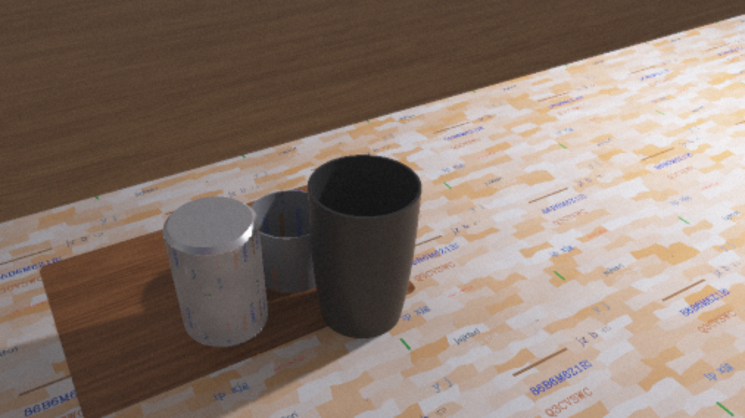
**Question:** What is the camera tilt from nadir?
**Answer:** 54 degrees

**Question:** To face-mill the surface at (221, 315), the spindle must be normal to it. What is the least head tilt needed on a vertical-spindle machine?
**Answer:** 90 degrees

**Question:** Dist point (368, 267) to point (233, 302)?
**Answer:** 11.3cm

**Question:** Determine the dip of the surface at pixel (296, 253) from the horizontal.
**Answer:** 90 degrees

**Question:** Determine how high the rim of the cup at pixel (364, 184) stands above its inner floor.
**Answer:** 13.2cm

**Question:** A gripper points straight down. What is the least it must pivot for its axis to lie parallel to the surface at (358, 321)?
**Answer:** 6 degrees

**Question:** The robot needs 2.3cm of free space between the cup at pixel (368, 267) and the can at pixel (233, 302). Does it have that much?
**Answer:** Yes

